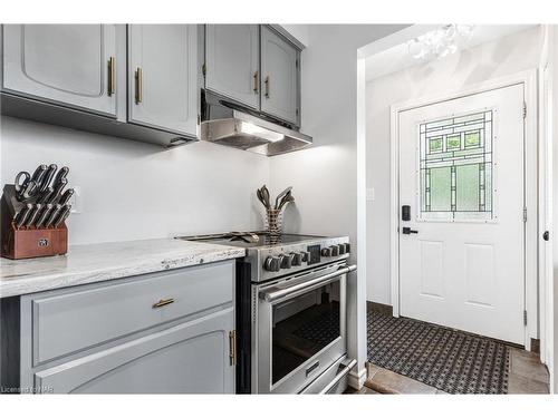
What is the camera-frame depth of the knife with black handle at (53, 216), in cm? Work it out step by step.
Edge pixels: (59, 204), (47, 227)
True size across the line of sight ~ 9.5 cm
Size in pixels = sqrt((59 - 47)**2 + (227 - 204)**2) = 26 px
Focal length ~ 280 px
Distance from the camera = focal length * true size / size in pixels = 280 * 9.5 / 26 = 102.3 cm
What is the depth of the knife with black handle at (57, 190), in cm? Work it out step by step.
Edge pixels: (64, 178), (51, 203)
True size across the line of sight ~ 10.1 cm
Size in pixels = sqrt((64 - 51)**2 + (203 - 178)**2) = 28 px
Distance from the camera = focal length * true size / size in pixels = 280 * 10.1 / 28 = 101.0 cm
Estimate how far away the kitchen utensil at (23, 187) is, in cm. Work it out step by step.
Edge pixels: (25, 171), (19, 201)
True size across the line of sight ~ 10.5 cm
Size in pixels = sqrt((25 - 19)**2 + (201 - 171)**2) = 31 px
Distance from the camera = focal length * true size / size in pixels = 280 * 10.5 / 31 = 94.8 cm
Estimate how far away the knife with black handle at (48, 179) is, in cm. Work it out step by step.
Edge pixels: (54, 163), (42, 191)
True size across the line of sight ~ 10.8 cm
Size in pixels = sqrt((54 - 42)**2 + (191 - 163)**2) = 30 px
Distance from the camera = focal length * true size / size in pixels = 280 * 10.8 / 30 = 100.8 cm
